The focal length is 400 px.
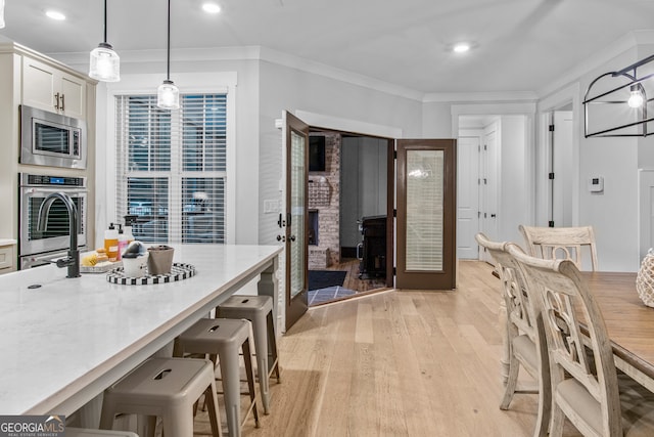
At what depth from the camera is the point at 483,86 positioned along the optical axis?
16.4 ft

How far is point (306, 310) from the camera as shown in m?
4.10

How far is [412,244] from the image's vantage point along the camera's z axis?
516 centimetres

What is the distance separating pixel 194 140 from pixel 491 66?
3.22m

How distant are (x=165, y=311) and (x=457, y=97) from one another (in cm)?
507

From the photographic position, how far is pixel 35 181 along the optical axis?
3070mm

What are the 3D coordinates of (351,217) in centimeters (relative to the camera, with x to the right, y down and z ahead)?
(49, -2, 807)

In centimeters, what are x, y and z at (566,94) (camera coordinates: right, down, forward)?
(276, -142, 457)

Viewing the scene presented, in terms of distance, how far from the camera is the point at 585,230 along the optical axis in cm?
269

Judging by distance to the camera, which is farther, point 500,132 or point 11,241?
point 500,132

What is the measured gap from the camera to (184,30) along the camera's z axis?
346cm

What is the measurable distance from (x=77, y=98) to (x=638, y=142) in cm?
505

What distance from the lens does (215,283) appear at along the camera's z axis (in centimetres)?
149

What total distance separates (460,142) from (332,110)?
4.25 metres

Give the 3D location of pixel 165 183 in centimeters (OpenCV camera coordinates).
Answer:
(-161, -34, 394)

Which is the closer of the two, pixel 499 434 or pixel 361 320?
pixel 499 434

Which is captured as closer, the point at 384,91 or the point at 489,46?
the point at 489,46

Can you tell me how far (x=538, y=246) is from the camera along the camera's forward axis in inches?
109

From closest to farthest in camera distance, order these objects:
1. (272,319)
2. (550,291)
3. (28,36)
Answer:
1. (550,291)
2. (272,319)
3. (28,36)

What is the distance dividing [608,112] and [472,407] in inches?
129

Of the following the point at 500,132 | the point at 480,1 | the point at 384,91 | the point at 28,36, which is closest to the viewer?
the point at 480,1

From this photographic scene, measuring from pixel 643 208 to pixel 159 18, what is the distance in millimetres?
4468

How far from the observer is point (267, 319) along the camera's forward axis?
2451mm
